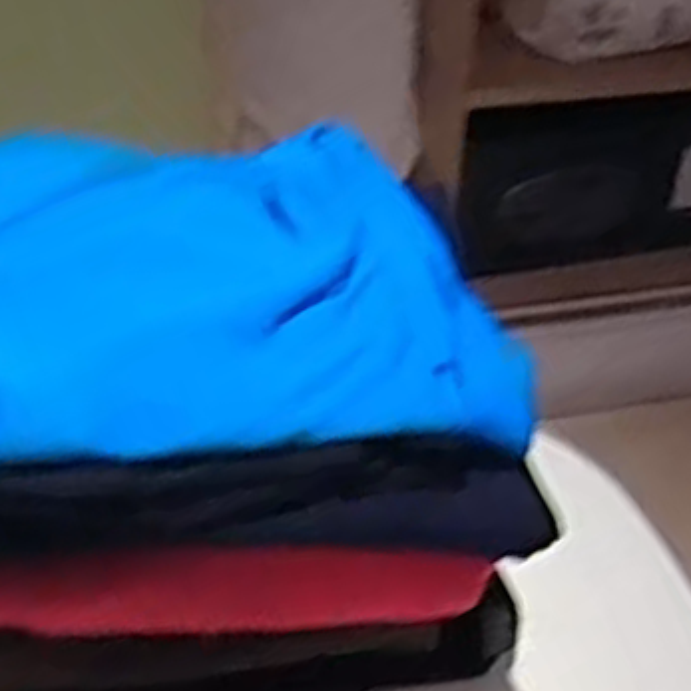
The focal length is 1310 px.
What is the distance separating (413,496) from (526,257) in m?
1.100

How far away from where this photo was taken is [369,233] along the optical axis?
0.611 meters

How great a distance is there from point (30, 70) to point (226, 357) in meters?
1.124

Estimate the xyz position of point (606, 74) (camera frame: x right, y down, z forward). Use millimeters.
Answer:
(314, -325, 1593)

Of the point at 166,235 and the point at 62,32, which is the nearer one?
the point at 166,235

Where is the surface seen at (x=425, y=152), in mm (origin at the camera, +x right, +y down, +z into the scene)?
(98, -235, 1627)

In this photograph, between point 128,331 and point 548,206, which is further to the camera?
point 548,206

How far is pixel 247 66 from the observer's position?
1514mm

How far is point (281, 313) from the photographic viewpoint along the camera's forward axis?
0.588 meters

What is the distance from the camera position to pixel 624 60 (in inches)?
62.39

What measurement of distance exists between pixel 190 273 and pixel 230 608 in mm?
151

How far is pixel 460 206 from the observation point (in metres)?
1.635

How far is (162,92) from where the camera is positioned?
5.086 feet

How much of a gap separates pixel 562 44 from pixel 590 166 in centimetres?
14.6

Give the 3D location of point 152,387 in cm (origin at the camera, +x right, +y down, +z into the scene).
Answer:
(-8.0, 1.8, 55.0)

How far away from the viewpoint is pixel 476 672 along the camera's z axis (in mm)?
666

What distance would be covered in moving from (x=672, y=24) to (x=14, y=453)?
123.0 centimetres

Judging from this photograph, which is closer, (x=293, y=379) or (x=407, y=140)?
(x=293, y=379)

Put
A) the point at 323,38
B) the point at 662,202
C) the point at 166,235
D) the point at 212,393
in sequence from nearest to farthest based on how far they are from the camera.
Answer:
the point at 212,393 < the point at 166,235 < the point at 323,38 < the point at 662,202

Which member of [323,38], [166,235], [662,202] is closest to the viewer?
[166,235]

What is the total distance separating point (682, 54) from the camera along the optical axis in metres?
1.596

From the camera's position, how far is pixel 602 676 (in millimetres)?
740

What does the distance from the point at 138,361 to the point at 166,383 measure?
0.054 feet
